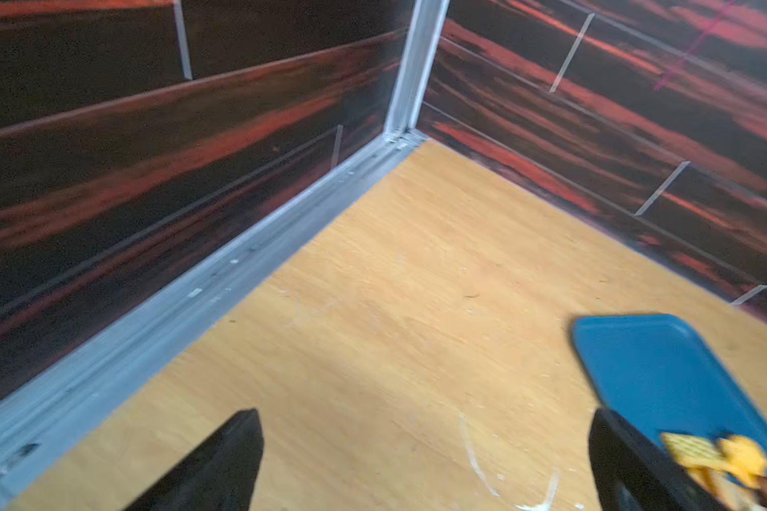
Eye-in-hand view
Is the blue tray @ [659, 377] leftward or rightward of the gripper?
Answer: right
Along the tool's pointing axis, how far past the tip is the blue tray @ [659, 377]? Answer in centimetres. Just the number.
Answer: 23.3
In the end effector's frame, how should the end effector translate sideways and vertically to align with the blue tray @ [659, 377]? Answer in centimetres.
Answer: right by 29.0 and down by 24.2
